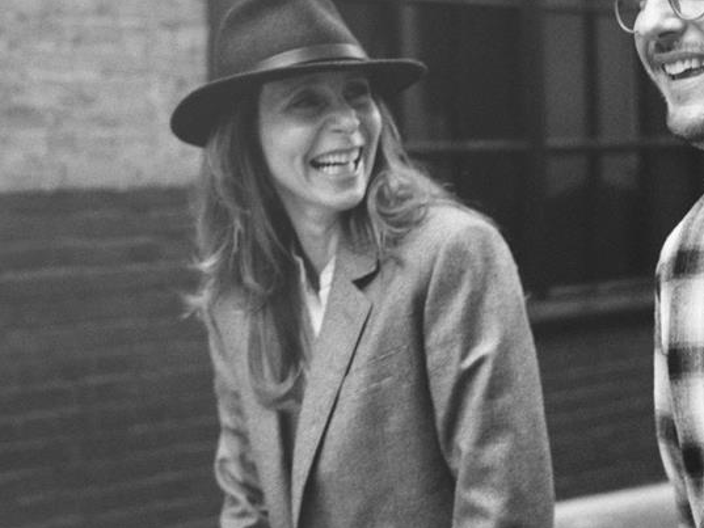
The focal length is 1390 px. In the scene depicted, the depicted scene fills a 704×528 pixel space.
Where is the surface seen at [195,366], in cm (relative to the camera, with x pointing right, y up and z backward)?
(-63, -41, -566)

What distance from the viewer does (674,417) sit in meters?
1.95

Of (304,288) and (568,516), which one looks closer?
(304,288)

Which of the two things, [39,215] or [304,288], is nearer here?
[304,288]

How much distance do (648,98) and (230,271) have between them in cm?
499

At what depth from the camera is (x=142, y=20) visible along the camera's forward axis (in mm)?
5440

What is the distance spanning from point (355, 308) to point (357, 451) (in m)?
0.27

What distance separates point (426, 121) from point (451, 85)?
0.24 meters

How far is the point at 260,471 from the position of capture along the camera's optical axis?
2725 mm

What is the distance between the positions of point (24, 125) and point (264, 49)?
2594mm

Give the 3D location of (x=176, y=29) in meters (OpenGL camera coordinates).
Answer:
(-0.69, 0.93, -5.53)

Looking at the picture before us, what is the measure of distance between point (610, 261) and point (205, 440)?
261 cm

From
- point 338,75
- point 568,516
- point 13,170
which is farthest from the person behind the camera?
point 568,516

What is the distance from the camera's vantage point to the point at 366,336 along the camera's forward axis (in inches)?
101

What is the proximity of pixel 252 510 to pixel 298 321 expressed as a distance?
1.31 ft

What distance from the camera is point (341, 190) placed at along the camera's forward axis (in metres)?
2.72

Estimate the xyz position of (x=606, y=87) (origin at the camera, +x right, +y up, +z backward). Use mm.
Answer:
(1342, 934, -7281)

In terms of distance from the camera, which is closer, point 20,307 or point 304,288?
point 304,288

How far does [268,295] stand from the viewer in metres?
2.83

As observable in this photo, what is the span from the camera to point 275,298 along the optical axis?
9.31 feet

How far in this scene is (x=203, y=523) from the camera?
226 inches

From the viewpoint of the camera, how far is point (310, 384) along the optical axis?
260cm

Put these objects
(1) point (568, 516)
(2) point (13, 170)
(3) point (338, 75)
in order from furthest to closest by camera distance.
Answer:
(1) point (568, 516) → (2) point (13, 170) → (3) point (338, 75)
